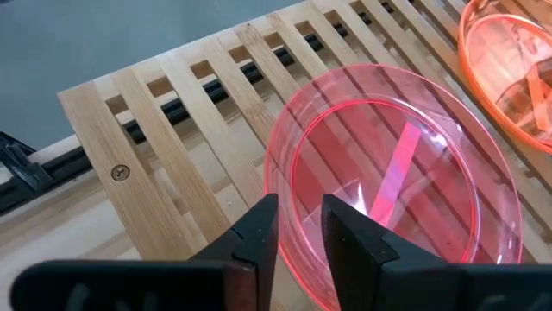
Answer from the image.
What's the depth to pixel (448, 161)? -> 186 mm
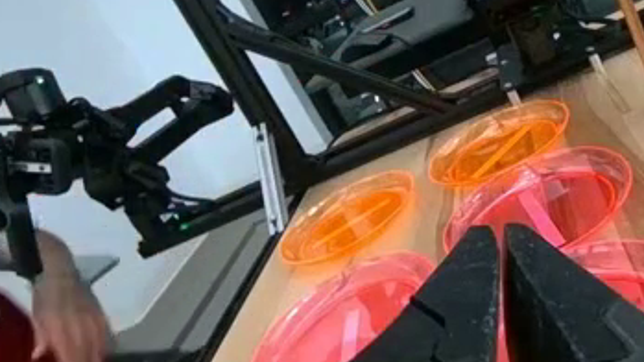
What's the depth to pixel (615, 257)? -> 364 mm
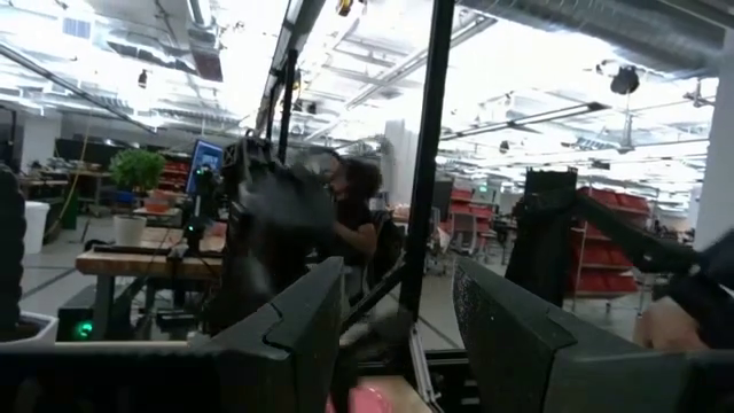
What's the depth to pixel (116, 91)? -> 4773 mm
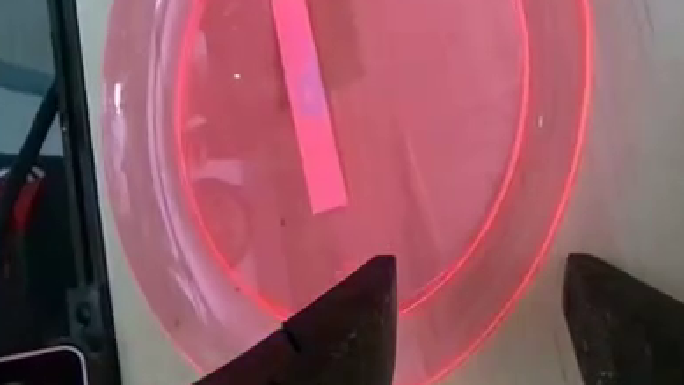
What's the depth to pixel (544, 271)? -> 106 mm
